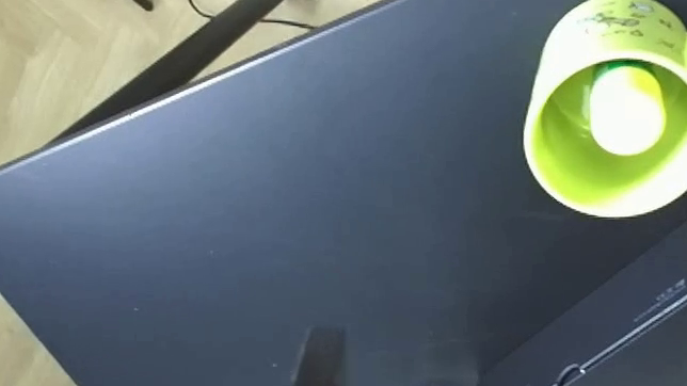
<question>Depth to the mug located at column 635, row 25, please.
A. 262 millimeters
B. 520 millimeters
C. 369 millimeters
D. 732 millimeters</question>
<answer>C. 369 millimeters</answer>
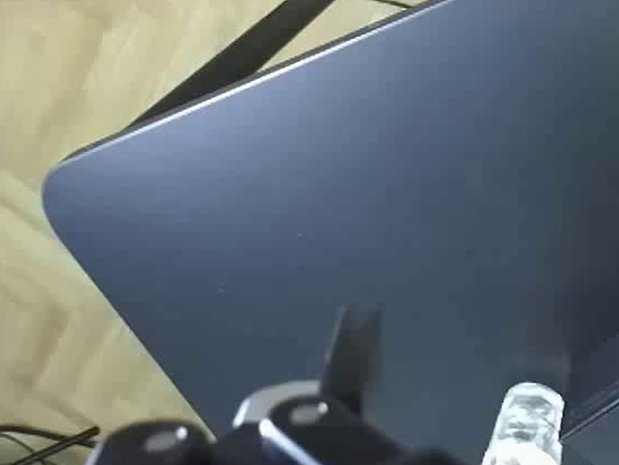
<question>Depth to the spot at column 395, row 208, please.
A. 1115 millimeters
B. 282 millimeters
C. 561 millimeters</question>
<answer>C. 561 millimeters</answer>
